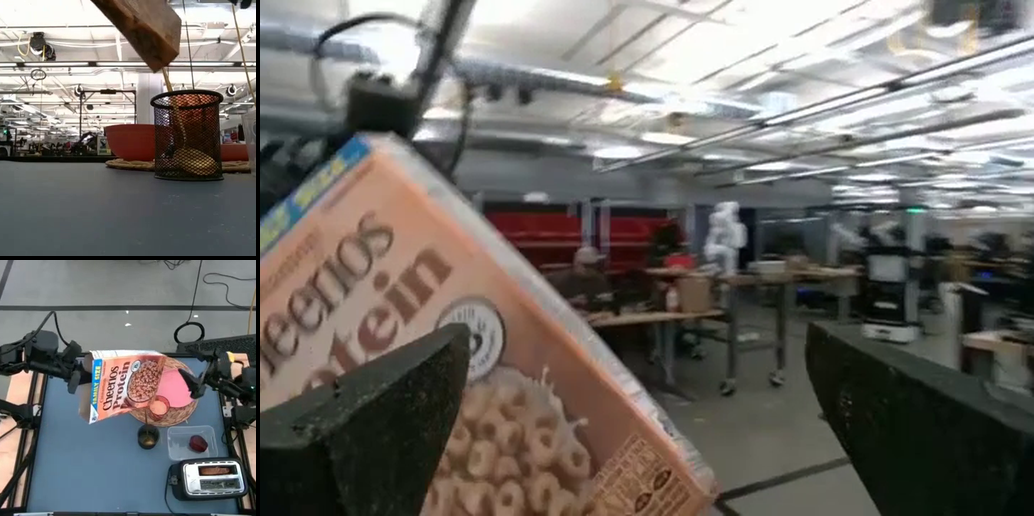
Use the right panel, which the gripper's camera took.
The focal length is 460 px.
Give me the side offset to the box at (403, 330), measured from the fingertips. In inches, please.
Around 4.5 inches left.
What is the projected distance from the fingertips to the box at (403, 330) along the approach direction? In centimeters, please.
Approximately 12.9 centimeters.
